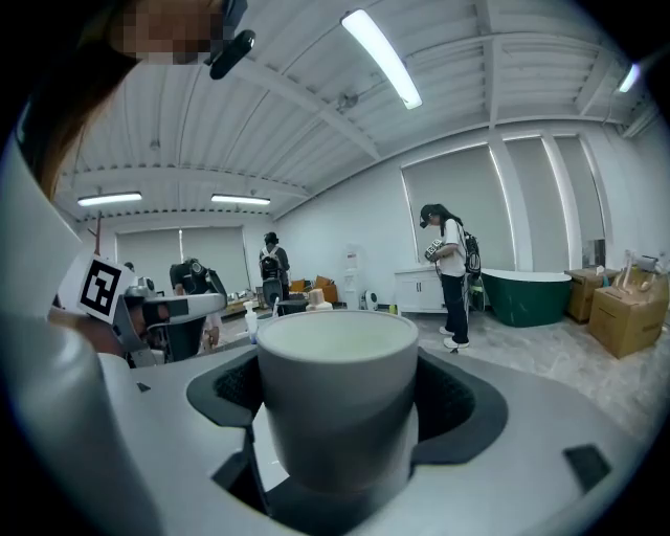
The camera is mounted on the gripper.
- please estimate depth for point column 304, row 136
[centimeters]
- 201.8 centimeters
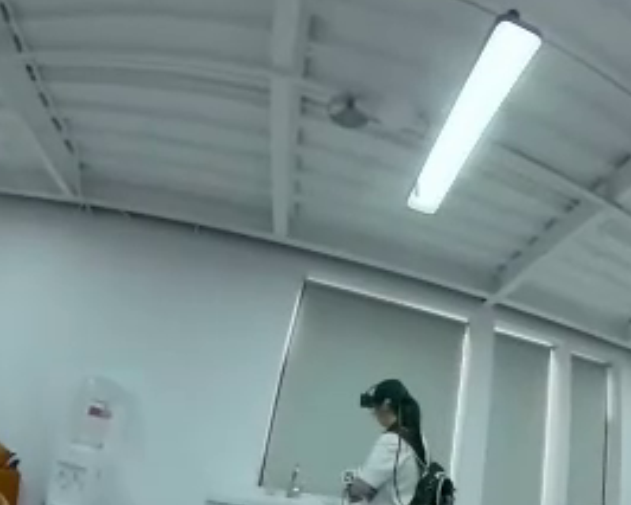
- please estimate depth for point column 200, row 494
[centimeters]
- 242.9 centimeters
